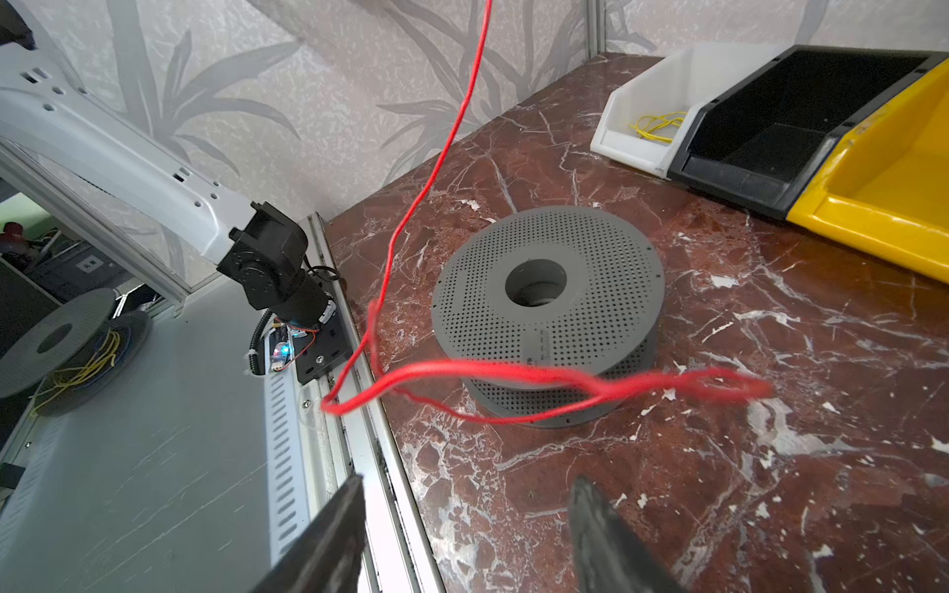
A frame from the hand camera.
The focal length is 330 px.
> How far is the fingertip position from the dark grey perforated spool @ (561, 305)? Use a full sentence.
The Euclidean distance from the gripper fingertips to the dark grey perforated spool @ (561, 305) is 20.3 centimeters.
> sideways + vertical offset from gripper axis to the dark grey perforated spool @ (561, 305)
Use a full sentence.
It's 8.4 centimeters to the right and 4.0 centimeters down in the gripper's frame.
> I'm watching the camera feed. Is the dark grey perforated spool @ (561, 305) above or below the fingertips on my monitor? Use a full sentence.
The dark grey perforated spool @ (561, 305) appears above the fingertips in the picture.
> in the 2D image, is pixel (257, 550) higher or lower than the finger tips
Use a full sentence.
In the 2D image, pixel (257, 550) appears lower than the finger tips.
